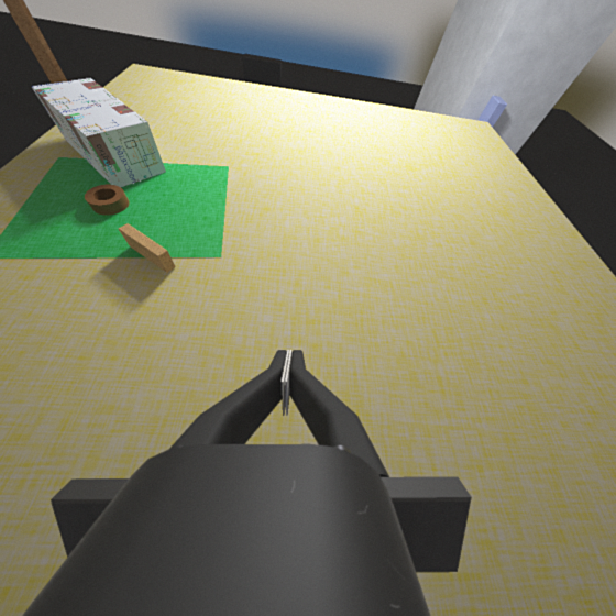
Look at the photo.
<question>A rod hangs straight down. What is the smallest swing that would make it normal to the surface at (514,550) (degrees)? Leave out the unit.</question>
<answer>0</answer>
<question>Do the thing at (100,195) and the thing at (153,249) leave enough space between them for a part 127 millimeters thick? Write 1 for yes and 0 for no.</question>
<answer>0</answer>
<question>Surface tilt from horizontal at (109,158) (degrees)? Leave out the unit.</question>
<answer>90</answer>
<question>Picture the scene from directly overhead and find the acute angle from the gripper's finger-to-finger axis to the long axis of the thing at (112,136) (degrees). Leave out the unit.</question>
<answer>43</answer>
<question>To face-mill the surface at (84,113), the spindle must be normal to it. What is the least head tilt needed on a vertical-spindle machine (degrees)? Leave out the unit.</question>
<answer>0</answer>
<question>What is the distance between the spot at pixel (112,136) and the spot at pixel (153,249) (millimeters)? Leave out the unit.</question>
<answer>223</answer>
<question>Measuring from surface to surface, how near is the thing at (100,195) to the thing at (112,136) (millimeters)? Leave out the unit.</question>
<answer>16</answer>
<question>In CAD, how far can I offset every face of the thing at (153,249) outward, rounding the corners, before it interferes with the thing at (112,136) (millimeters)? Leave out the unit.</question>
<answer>145</answer>
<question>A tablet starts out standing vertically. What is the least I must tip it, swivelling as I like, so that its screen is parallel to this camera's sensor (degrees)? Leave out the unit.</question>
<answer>57</answer>
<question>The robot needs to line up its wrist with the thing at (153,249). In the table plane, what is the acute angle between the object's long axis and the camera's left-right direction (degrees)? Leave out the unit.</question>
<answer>34</answer>
